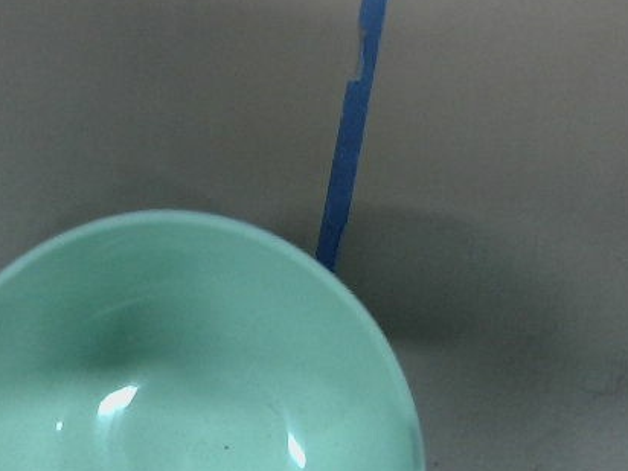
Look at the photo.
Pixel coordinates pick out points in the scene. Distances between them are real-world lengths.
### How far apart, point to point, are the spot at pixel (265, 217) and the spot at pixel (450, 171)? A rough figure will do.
About 3 inches.

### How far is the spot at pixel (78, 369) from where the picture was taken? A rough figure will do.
The camera is 10 inches from the spot at pixel (78, 369).

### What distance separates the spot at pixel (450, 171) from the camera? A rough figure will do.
Around 11 inches.

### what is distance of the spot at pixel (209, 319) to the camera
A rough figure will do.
Somewhere near 11 inches.

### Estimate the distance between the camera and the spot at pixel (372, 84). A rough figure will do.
It's 11 inches away.

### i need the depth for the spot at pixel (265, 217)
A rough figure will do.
I'd say 11 inches.

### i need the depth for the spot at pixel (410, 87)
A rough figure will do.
It's 11 inches away.

